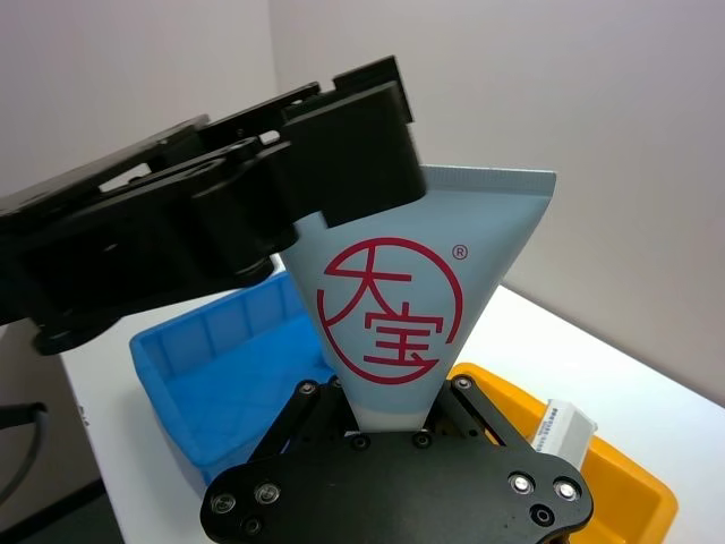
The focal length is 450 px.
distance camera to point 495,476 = 104 millimeters
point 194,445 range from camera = 333 millimeters
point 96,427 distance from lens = 424 millimeters
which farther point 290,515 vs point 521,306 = point 521,306
